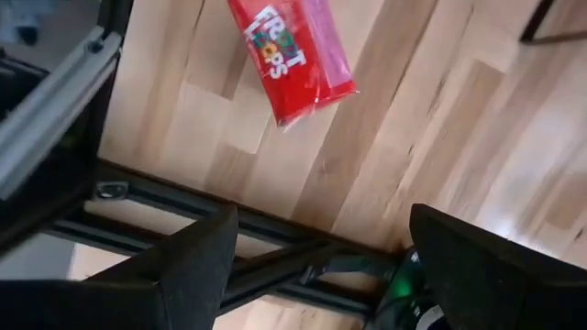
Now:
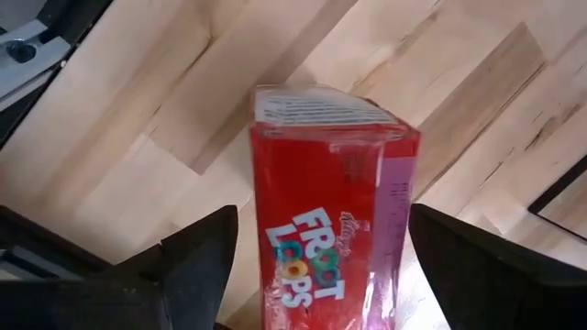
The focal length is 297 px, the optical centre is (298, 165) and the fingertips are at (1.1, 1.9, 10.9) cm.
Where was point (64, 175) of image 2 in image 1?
[145, 130]
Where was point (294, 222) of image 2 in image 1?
[257, 19]
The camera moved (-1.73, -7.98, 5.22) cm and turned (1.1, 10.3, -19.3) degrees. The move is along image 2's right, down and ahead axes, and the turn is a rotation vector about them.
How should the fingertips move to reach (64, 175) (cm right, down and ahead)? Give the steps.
In image 1: (145, 130)
Lens distortion: small
With the camera's turn undone = (145, 130) rotated by (-1.1, -10.3, 19.3) degrees = (94, 69)
Disparity in y = 69 - 175 = -106 px
Pixels from centre = 69 - 165 = -96 px
Depth = (focal length * move down - pixels from centre * move ahead) / disparity = (297 * (-7.98) - (-96) * 5.22) / (-106) = (-2370.06 - (-501.12)) / (-106) = -1868.94 / (-106) = 17.6 cm
Right of the camera = (x - centre x) * depth / focal length = (64 - 298) * 17.6 / 297 = -13.9 cm
Down from the camera = (y - centre y) * depth / focal length = (175 - 165) * 17.6 / 297 = 0.6 cm
From the fingertips = (right, down, depth) - fingertips = (-13.9, 0.6, 17.6) - (1.1, 1.9, 10.9) = (-15.0, -1.3, 6.7) cm
Would the fingertips close on that exact spot? no
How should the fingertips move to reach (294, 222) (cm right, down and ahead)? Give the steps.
In image 1: (257, 19)
Lens distortion: small
With the camera's turn undone = (257, 19) rotated by (-1.1, -10.3, 19.3) degrees = (254, 8)
Disparity in y = 8 - 222 = -214 px
Pixels from centre = 8 - 165 = -157 px
Depth = (focal length * move down - pixels from centre * move ahead) / disparity = (297 * (-7.98) - (-157) * 5.22) / (-214) = (-2370.06 - (-819.54)) / (-214) = -1550.52 / (-214) = 7.2 cm
Right of the camera = (x - centre x) * depth / focal length = (294 - 298) * 7.2 / 297 = -0.1 cm
Down from the camera = (y - centre y) * depth / focal length = (222 - 165) * 7.2 / 297 = 1.4 cm
From the fingertips = (right, down, depth) - fingertips = (-0.1, 1.4, 7.2) - (1.1, 1.9, 10.9) = (-1.2, -0.5, -3.7) cm
Would the fingertips close on that exact spot? maybe
